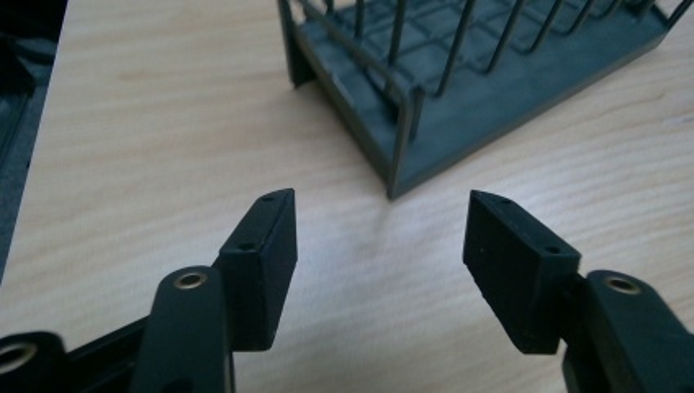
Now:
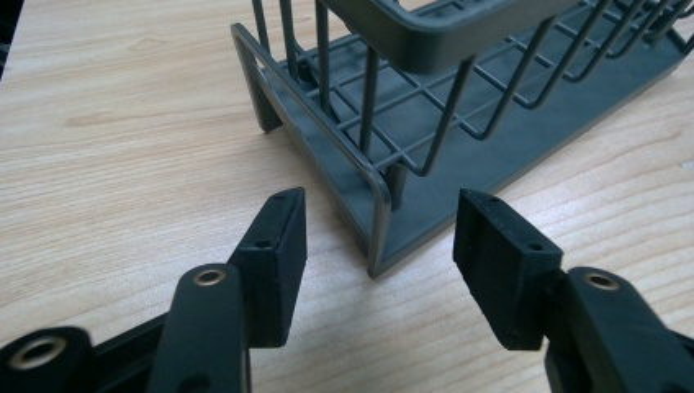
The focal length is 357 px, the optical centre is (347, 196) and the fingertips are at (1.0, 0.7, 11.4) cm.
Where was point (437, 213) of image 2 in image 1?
[450, 145]
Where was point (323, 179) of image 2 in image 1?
[347, 121]
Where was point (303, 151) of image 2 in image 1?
[332, 94]
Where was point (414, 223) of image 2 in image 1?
[430, 152]
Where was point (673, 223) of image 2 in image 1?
[653, 165]
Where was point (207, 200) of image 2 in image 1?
[243, 140]
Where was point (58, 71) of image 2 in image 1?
[108, 35]
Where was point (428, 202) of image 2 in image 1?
[440, 137]
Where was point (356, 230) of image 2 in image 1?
[378, 157]
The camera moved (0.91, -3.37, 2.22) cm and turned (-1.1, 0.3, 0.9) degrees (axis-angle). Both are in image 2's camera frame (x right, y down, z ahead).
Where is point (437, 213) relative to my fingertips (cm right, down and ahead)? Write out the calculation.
Same point in image 1: (450, 145)
Lens distortion: small
With the camera's turn undone = (450, 145) rotated by (1.1, -0.3, -0.9) degrees = (447, 136)
Shift in y = 136 - 213 = -77 px
Pixels from centre = 136 - 196 = -60 px
Depth = (focal length * move down - pixels from centre * move ahead) / shift = (357 * (-3.37) - (-60) * 2.22) / (-77) = (-1203.09 - (-133.2)) / (-77) = -1069.89 / (-77) = 13.9 cm
Right of the camera = (x - centre x) * depth / focal length = (437 - 347) * 13.9 / 357 = 3.5 cm
Down from the camera = (y - centre y) * depth / focal length = (213 - 196) * 13.9 / 357 = 0.7 cm
From the fingertips = (right, down, depth) - fingertips = (3.5, 0.7, 13.9) - (1.0, 0.7, 11.4) = (2.5, 0.0, 2.5) cm
Would closing now pinch that exact spot? no
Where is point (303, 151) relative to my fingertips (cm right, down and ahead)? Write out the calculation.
Same point in image 1: (332, 94)
Lens distortion: small
With the camera's turn undone = (332, 94) rotated by (1.1, -0.3, -0.9) degrees = (328, 87)
Shift in y = 87 - 151 = -64 px
Pixels from centre = 87 - 196 = -109 px
Depth = (focal length * move down - pixels from centre * move ahead) / shift = (357 * (-3.37) - (-109) * 2.22) / (-64) = (-1203.09 - (-241.98)) / (-64) = -961.11 / (-64) = 15.0 cm
Right of the camera = (x - centre x) * depth / focal length = (303 - 347) * 15.0 / 357 = -1.8 cm
Down from the camera = (y - centre y) * depth / focal length = (151 - 196) * 15.0 / 357 = -1.9 cm
From the fingertips = (right, down, depth) - fingertips = (-1.8, -1.9, 15.0) - (1.0, 0.7, 11.4) = (-2.8, -2.6, 3.6) cm
Would closing now pinch that exact spot? no
